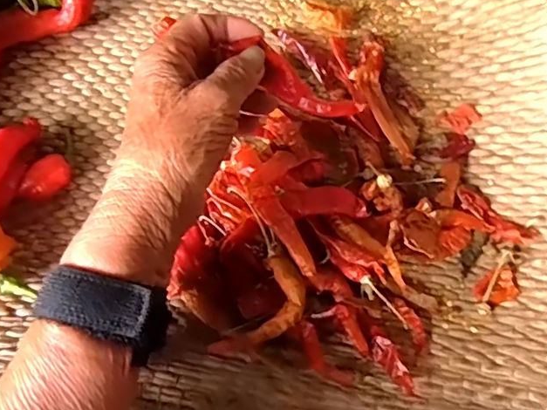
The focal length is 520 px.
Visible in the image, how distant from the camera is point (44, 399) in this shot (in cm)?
20.3

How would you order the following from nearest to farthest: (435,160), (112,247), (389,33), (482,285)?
(112,247)
(482,285)
(435,160)
(389,33)

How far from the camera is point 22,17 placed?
39.8cm

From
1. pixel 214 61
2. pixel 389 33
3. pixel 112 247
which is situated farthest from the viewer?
pixel 389 33

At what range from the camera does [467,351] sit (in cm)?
33.8

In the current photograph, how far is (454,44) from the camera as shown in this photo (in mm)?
428

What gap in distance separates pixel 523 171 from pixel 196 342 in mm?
257

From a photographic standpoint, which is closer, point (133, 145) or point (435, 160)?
point (133, 145)

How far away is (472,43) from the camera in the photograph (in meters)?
0.42

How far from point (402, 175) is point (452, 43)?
0.14 metres

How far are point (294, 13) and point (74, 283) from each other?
315 millimetres

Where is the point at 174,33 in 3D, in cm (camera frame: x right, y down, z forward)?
(-5.2, -9.1, 26.9)

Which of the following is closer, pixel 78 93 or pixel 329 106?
pixel 329 106

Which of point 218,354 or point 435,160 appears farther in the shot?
point 435,160

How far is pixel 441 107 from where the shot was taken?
0.41 meters

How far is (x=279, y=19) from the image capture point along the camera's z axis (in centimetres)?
43.3

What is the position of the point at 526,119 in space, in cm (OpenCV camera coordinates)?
(18.6, -6.3, 37.8)

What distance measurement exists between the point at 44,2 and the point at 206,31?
19.9 centimetres

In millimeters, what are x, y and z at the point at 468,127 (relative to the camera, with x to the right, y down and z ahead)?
(151, -60, 397)

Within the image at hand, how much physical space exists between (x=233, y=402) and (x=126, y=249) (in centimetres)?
13.6

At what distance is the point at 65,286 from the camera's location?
0.21 meters

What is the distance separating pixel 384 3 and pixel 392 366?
1.015 feet

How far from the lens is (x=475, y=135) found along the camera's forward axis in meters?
0.39
